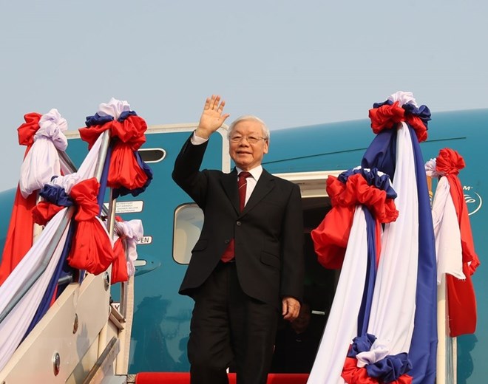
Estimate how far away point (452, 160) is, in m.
9.612
